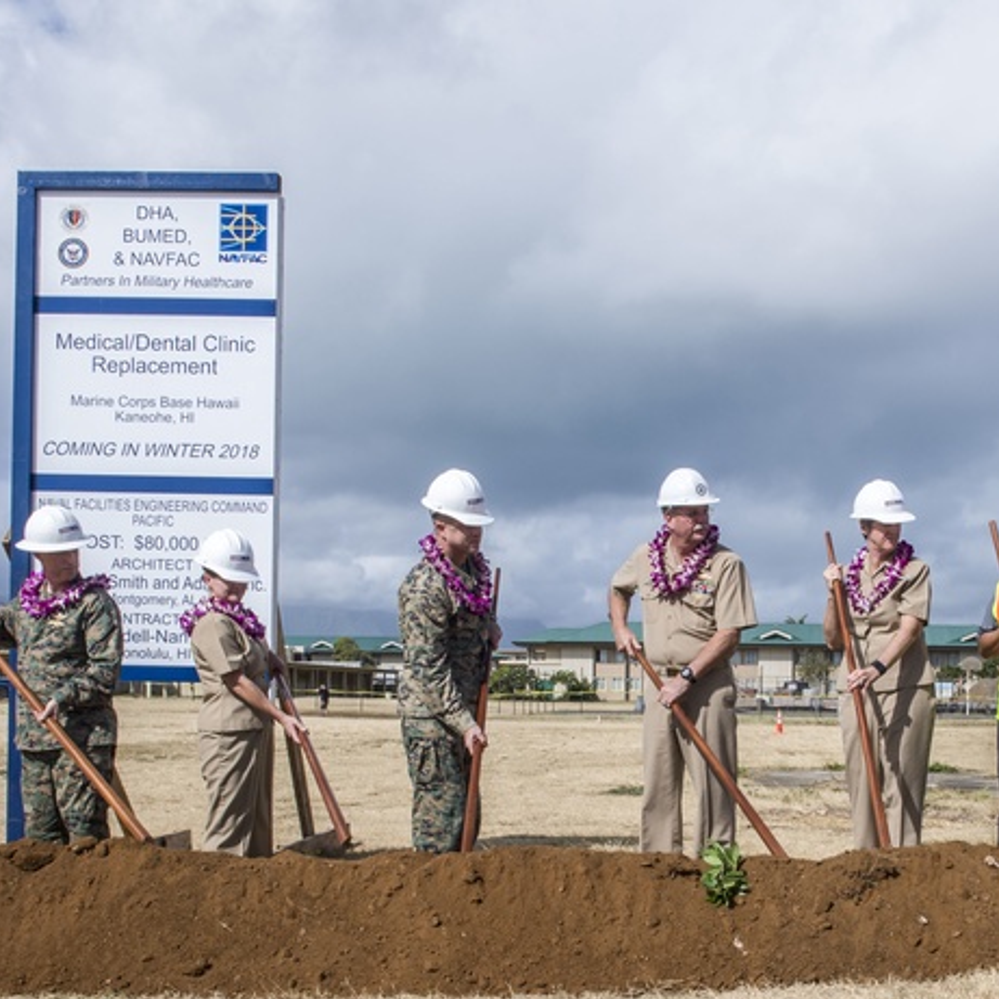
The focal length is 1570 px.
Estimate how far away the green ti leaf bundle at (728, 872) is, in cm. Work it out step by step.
Edge pixels: (724, 843), (724, 908)
True span ≈ 24.9 cm
Span in pixels = 908 - 843 = 65 px
Distance from the camera = focal length * true span / span in pixels = 1570 * 24.9 / 65 = 601.4 cm
